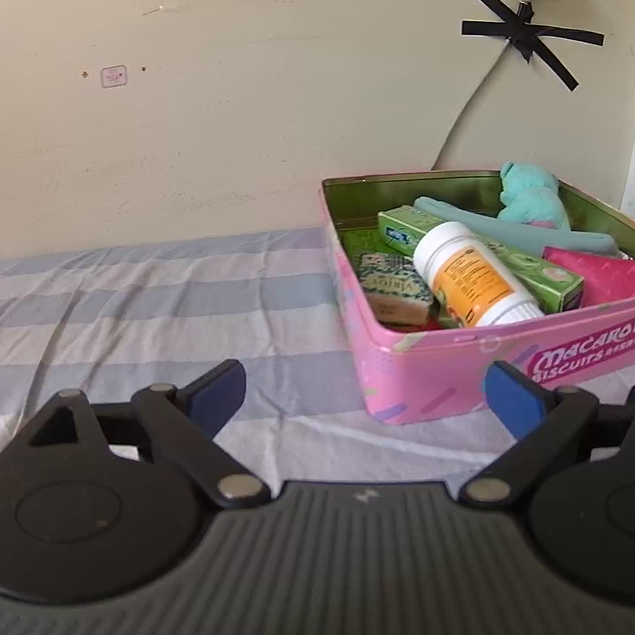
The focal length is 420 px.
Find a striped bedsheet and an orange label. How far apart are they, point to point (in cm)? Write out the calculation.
Striped bedsheet: at (107, 323), depth ≈ 33.2 cm
Orange label: at (469, 285), depth ≈ 26.3 cm
Offset across the image ≈ 30.5 cm
Depth offset = 33.2 − 26.3 = 6.9 cm
Straight-line distance = √(offset across the image² + depth offset²) = √(30.5² + 6.9²) = 31.3 cm
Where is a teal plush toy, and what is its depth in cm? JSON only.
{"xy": [529, 196], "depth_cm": 45.2}
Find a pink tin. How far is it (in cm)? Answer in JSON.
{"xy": [413, 376], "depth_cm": 23.0}
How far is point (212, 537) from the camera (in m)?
0.05
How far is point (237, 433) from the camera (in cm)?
24.3
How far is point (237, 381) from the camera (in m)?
0.13
